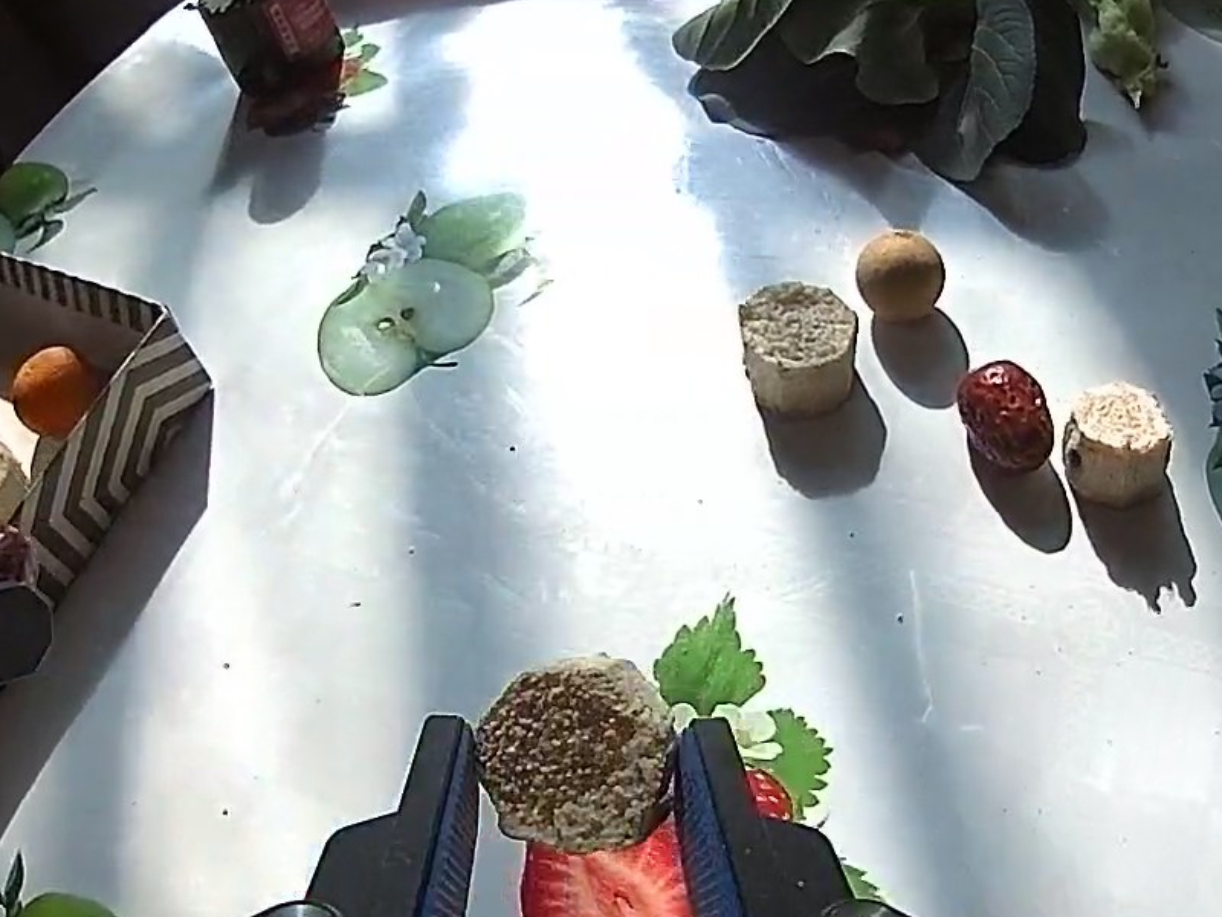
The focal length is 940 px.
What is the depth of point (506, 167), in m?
0.320
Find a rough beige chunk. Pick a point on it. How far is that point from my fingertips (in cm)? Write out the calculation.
Where the fingertips would meet: pixel (566, 769), depth ≈ 12.9 cm
Rough beige chunk: pixel (570, 737), depth ≈ 11.5 cm
Ahead = object depth − fingertip depth = 11.5 − 12.9 = -1.4 cm
Right of the fingertips ≈ 0.0 cm
Down from the fingertips ≈ -0.8 cm
Distance = √(ahead² + right² + down²) = √((-1.4)² + 0.0² + (-0.8)²) = 1.6 cm
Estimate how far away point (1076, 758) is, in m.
0.171
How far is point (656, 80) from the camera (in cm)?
32.9
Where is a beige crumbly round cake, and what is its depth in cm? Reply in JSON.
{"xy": [1114, 448], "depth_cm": 18.4}
